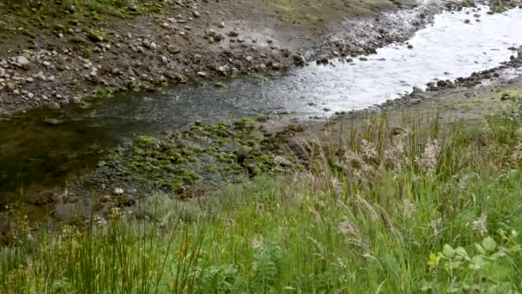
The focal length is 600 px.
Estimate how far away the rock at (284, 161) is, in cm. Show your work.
Edge pixels: (274, 158), (291, 165)
Real size ≈ 32.8 cm
Size in pixels = √((291 − 274)² + (165 − 158)²) = 18 px
Depth = focal length × real size ÷ size in pixels = 600 × 32.8 ÷ 18 = 1093.3 cm
